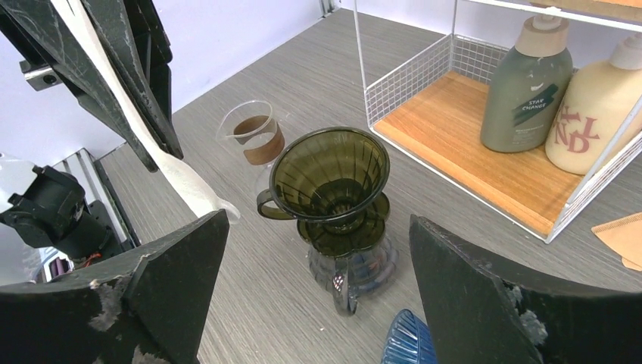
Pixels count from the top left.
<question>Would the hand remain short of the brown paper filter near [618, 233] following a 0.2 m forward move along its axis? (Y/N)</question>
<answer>N.</answer>
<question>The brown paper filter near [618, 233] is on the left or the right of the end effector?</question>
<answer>Right, I think.</answer>
